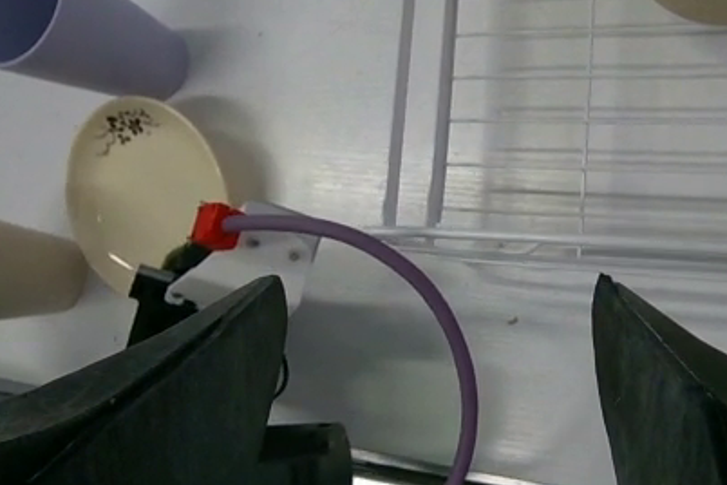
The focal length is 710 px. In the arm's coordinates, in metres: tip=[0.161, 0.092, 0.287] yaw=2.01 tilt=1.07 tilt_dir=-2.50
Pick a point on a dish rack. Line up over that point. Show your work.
Dish rack: pixel (610, 131)
Where the gripper would land: (624, 311)
Gap right in the image ≈ -0.005 m
Gap up in the image ≈ 0.109 m
Image right, in the arm's axes = (cos(yaw), sin(yaw)) = (cos(2.01), sin(2.01)) = (-0.425, 0.905)
Image up, in the arm's axes = (-sin(yaw), cos(yaw)) = (-0.905, -0.425)
Move = gap right × image right + gap up × image up = -0.005 × (-0.425, 0.905) + 0.109 × (-0.905, -0.425) = (-0.097, -0.051) m
New position = tip + move = (0.161, 0.092) + (-0.097, -0.051) = (0.064, 0.041) m
Length of the move = √((-0.097)² + (-0.051)²) = 0.110 m
Lined up to begin with (within 0.02 m)? 0.110 ≥ 0.02, so no
